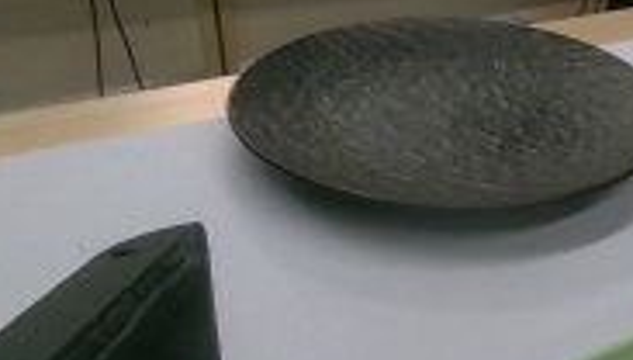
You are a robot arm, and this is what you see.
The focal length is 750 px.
which is deeper pixel (475, 306) or pixel (441, 133) pixel (441, 133)
Between pixel (489, 154) and pixel (517, 39), how much farther out is the latter? I need it in m. Number only. 0.077
Say which is more distant from the camera: pixel (288, 126) or pixel (32, 98). pixel (32, 98)
